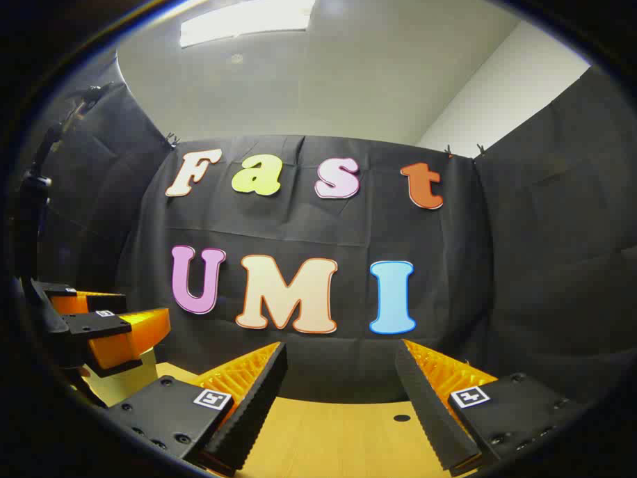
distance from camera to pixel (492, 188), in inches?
Roughly 34.6 in
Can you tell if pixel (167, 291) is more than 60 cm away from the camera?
Yes
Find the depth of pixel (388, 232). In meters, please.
Roughly 0.853 m
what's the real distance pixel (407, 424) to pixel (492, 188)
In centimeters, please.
Roughly 121.9 cm
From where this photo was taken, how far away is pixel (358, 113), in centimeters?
Roughly 188.3 cm
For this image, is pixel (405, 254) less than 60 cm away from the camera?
No
